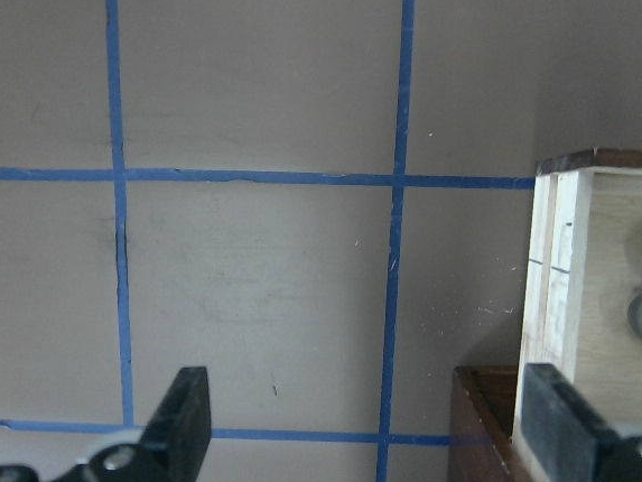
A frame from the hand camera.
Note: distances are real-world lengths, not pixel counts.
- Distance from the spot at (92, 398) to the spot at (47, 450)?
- about 7.2 cm
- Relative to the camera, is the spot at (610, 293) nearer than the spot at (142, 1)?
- yes
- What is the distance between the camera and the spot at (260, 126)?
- about 43.9 cm
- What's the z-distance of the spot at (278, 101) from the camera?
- about 43.5 cm
